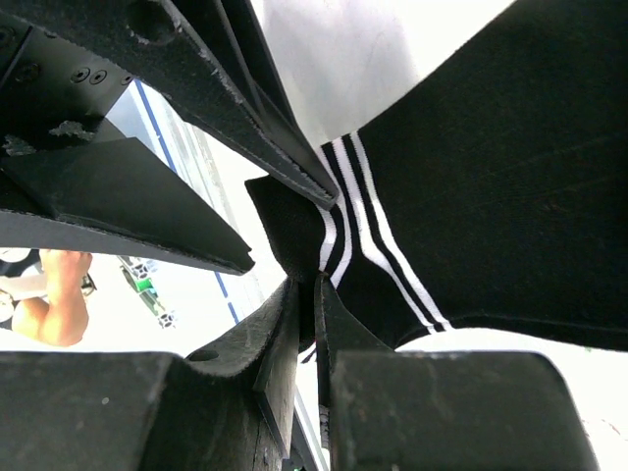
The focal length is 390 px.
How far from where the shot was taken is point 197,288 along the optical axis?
1.560 feet

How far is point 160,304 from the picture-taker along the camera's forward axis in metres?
0.809

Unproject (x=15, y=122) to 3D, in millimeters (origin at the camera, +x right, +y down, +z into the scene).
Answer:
(-87, -32, 108)

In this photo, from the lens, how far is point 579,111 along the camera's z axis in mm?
81

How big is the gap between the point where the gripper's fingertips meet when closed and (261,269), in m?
0.131

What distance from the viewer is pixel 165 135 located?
0.973 feet

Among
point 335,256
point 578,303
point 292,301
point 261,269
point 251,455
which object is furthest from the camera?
point 261,269

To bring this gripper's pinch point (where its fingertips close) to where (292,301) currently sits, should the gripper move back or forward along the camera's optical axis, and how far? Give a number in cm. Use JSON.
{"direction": "back", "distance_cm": 2.0}

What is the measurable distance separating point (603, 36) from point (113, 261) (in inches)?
39.58

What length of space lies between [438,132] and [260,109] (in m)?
0.051

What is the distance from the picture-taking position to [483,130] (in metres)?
0.099

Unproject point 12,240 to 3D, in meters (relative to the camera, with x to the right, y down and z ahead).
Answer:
(-0.082, 0.002, 0.101)

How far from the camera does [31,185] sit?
95 mm

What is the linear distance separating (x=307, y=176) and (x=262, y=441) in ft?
0.241

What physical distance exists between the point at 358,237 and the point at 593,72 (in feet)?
0.308

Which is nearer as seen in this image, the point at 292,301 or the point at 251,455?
the point at 251,455

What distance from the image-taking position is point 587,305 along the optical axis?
0.321 ft

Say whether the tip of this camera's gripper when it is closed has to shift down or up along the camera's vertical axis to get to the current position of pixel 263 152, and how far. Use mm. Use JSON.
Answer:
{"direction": "up", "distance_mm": 41}

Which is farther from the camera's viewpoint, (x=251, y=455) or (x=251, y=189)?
(x=251, y=189)

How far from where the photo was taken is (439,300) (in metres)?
0.140

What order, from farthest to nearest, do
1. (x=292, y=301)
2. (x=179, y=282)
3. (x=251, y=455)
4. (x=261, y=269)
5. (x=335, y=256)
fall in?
(x=179, y=282), (x=261, y=269), (x=335, y=256), (x=292, y=301), (x=251, y=455)

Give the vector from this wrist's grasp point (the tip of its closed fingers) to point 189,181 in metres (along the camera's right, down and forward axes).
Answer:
(-0.098, -0.060, 0.152)

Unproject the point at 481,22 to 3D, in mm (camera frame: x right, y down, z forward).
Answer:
(37, -50, 90)

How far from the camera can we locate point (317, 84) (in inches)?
5.65

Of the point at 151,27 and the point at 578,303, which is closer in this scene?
the point at 151,27

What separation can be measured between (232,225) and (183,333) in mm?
555

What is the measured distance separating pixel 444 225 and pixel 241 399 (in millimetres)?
85
